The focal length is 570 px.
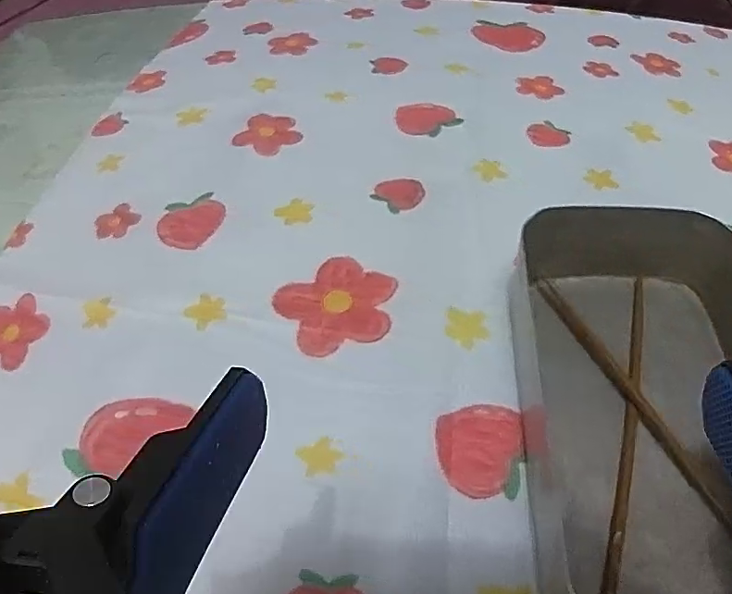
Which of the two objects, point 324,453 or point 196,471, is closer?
point 196,471

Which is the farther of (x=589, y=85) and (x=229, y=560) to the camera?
(x=589, y=85)

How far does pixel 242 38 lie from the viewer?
564mm

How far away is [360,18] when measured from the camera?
22.86 inches

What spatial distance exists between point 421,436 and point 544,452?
0.216 feet

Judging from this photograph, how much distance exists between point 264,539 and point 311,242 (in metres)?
0.184

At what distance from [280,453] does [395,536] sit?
2.59 inches

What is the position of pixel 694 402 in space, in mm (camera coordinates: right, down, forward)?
(163, 60, 252)

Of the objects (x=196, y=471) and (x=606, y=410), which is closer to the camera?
(x=196, y=471)

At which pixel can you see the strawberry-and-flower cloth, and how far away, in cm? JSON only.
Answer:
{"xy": [339, 176], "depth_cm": 39.3}

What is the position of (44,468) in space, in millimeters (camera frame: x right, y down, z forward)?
(-172, 94, 257)

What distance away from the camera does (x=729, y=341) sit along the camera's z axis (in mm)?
262

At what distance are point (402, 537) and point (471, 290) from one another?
0.146 m

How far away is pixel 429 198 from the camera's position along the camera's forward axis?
37.2 cm

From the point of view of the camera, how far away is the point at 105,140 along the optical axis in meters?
0.450

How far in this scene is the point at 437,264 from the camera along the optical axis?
0.332m

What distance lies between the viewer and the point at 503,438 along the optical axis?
0.841 feet

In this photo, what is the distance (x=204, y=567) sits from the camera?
22.5 cm
